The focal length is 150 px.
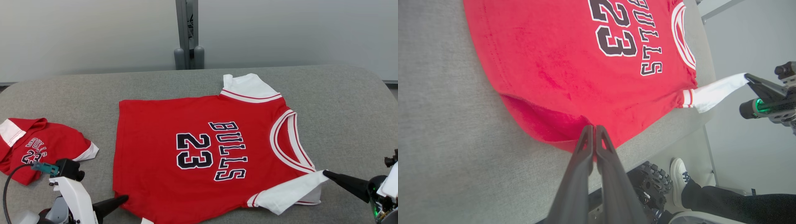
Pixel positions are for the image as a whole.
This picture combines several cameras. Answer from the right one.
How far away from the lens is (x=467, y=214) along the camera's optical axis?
0.12 m

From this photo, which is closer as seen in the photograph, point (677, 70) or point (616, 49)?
point (616, 49)

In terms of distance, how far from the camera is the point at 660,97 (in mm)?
274

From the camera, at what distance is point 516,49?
140 mm

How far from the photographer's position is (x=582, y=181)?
2.63 inches

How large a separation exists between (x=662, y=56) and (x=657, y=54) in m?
0.02

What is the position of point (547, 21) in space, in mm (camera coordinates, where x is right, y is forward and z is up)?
(-53, 159, 104)

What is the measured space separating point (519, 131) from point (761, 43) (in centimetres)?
131.4

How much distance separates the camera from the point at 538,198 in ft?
0.51

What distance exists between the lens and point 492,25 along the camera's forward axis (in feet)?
0.43

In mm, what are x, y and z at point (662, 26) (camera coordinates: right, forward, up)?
(129, 295, 182)

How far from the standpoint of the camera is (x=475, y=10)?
122 millimetres

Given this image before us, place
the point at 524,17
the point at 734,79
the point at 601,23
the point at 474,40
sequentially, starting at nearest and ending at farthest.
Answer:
the point at 474,40
the point at 524,17
the point at 601,23
the point at 734,79

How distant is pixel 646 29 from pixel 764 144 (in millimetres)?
1251

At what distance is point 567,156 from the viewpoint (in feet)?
0.58

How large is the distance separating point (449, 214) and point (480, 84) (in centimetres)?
10.9

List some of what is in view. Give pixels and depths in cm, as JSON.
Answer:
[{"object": "red hem", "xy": [553, 130], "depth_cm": 15.5}]

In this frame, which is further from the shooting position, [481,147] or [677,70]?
[677,70]
